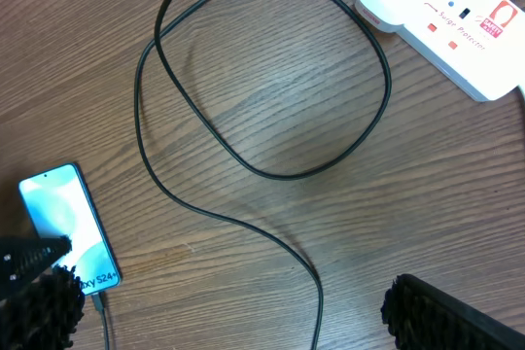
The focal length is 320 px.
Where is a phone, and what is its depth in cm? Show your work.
Pixel: (54, 193)
Endpoints: (45, 171), (94, 291)
Apparent size = √((94 − 45)² + (291 − 171)²) = 130 px
Real size ≈ 15.9 cm
Distance from the camera = focal length × real size / apparent size = 320 × 15.9 / 130 = 39.1 cm
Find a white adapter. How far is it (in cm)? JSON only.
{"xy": [478, 38], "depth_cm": 25.3}
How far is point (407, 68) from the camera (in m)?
0.290
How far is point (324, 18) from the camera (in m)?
0.298
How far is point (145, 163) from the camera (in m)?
0.349
